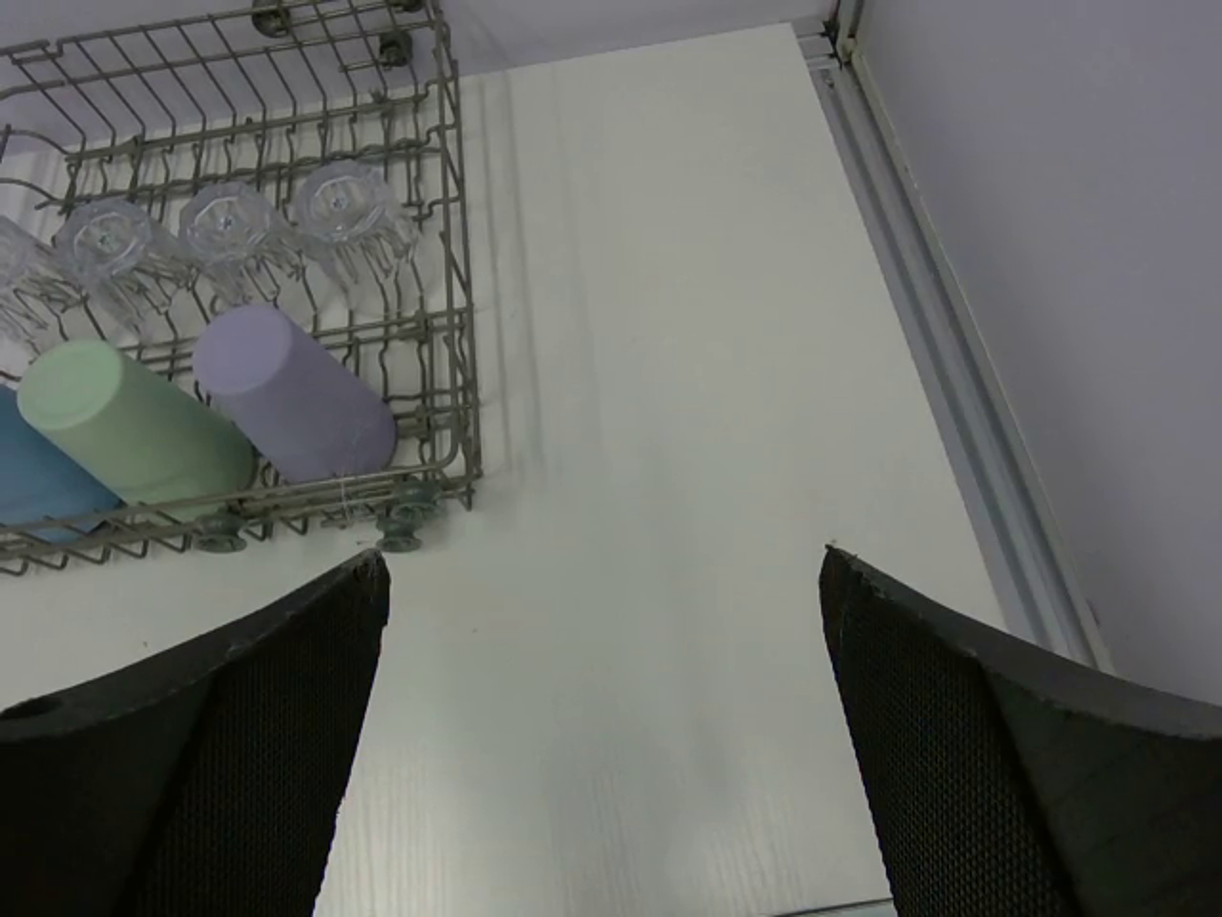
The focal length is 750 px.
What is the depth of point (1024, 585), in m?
0.480
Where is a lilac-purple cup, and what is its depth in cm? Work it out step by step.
Pixel: (319, 425)
Opposite edges: (252, 440), (335, 358)
Apparent size = sqrt((335 - 252)^2 + (440 - 358)^2) = 117 px
Physical size ≈ 7.0 cm
Distance from the camera = focal length * physical size / apparent size = 750 * 7.0 / 117 = 44.9 cm
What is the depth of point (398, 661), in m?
0.480
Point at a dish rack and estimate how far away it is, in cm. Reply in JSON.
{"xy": [260, 94], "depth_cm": 67.7}
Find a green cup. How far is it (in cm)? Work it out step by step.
Pixel: (121, 421)
Opposite edges: (101, 482), (168, 382)
Apparent size = sqrt((168 - 101)^2 + (482 - 382)^2) = 120 px
Physical size ≈ 7.4 cm
Distance from the camera = focal length * physical size / apparent size = 750 * 7.4 / 120 = 46.2 cm
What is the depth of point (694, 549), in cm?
49.4
